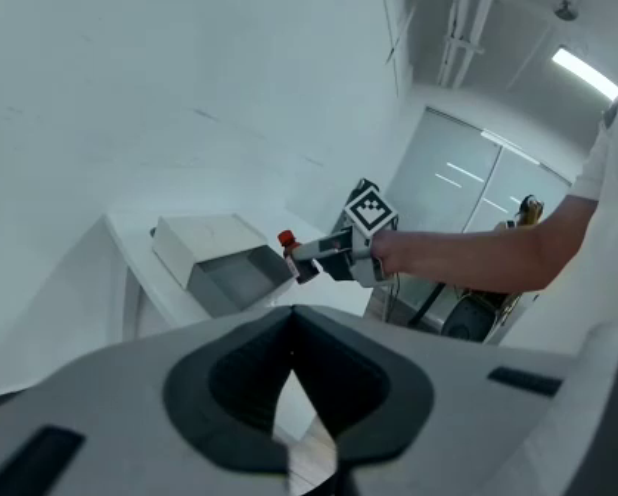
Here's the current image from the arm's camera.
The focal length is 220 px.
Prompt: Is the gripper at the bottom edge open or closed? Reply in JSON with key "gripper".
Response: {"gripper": "open"}

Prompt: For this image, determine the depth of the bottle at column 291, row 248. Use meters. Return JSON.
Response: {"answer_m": 0.41}

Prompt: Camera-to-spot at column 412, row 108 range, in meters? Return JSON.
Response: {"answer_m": 2.33}

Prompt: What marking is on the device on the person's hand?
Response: It has a black-and-white square marker with a blocky pattern.

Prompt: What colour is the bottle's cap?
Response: Red-orange

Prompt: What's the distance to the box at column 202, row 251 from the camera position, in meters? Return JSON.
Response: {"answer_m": 0.40}

